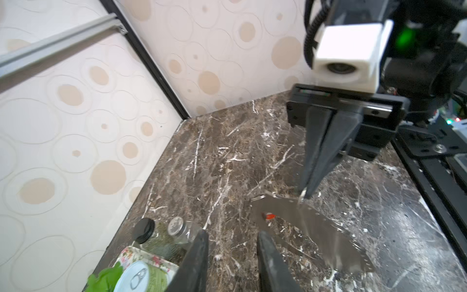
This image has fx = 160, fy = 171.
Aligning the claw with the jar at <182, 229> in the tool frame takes 8.8 cm left and 17.5 cm down.
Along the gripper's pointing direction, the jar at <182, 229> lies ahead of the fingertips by 14.4 cm.
